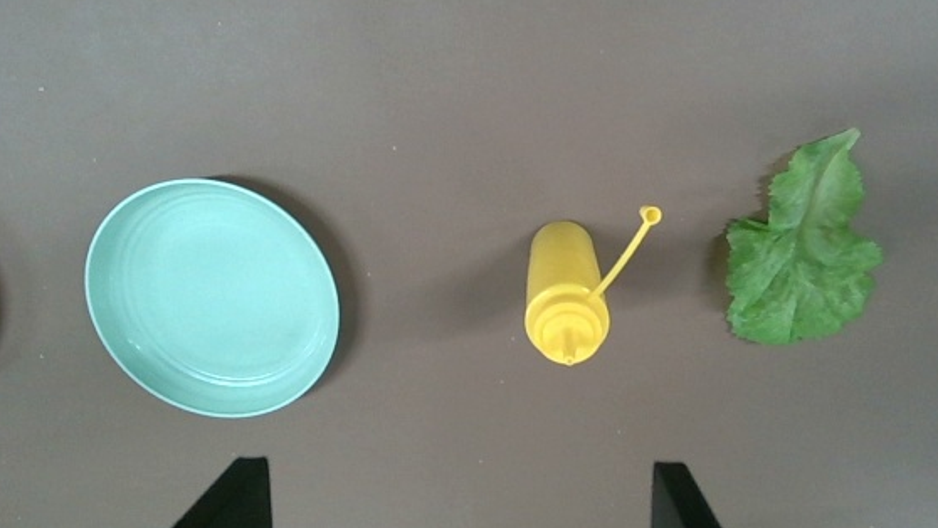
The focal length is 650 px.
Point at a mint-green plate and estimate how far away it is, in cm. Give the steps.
Position in the image: (212, 295)
Edges: (119, 205), (304, 390)
Size in pixels = √((304 - 119)² + (390 - 205)²) = 262 px
Actual size ≈ 19.7 cm
Depth = focal length × actual size / size in pixels = 650 × 19.7 / 262 = 48.9 cm
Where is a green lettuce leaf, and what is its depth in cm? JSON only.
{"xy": [799, 279], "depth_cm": 48.9}
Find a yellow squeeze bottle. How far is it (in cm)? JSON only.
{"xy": [567, 316], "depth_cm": 35.6}
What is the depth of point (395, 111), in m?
0.474
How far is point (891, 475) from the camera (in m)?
0.549
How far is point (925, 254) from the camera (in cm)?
49.1
